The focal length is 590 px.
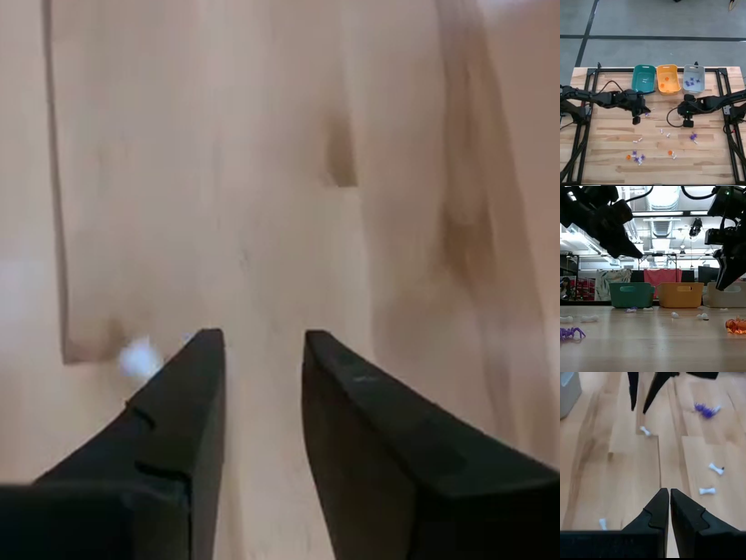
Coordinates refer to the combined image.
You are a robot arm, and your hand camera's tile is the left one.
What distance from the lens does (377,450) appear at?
7.4 centimetres

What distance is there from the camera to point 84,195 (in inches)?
5.99

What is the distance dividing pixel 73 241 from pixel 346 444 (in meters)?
0.10

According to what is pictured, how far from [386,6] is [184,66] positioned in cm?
6.8

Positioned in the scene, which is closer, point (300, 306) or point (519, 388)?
point (300, 306)

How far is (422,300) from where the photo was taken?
18.2 centimetres

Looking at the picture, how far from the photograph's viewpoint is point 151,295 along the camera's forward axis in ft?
0.51

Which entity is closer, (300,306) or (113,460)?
(113,460)

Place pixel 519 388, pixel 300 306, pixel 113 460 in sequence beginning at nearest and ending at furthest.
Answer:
pixel 113 460 < pixel 300 306 < pixel 519 388

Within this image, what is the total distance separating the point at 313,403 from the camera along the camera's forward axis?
0.10 metres

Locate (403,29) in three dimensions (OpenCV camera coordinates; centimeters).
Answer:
(3.8, -7.8, 18.7)

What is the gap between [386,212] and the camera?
180 mm

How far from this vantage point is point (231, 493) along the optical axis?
0.16m

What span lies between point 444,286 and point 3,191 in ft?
0.42

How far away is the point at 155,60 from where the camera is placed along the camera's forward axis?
0.16 metres

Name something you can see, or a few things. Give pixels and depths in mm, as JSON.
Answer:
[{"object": "small white trinket", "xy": [135, 362], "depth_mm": 154}]

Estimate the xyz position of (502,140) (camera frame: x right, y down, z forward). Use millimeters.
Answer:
(70, -44, 195)

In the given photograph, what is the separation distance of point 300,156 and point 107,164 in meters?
0.06
